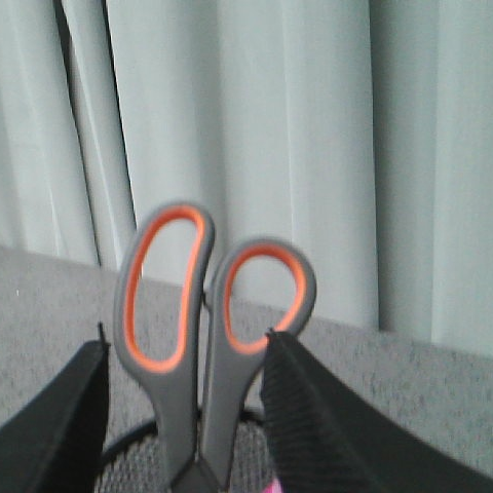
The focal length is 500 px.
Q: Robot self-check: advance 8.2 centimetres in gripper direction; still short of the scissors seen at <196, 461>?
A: no
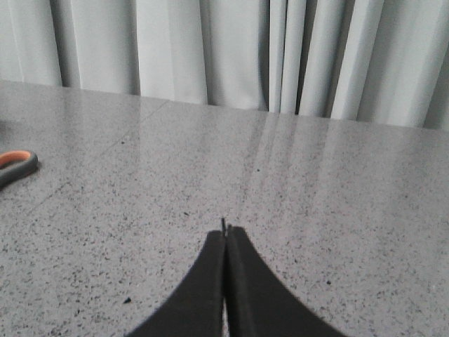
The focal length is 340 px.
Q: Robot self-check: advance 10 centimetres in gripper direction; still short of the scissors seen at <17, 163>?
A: yes
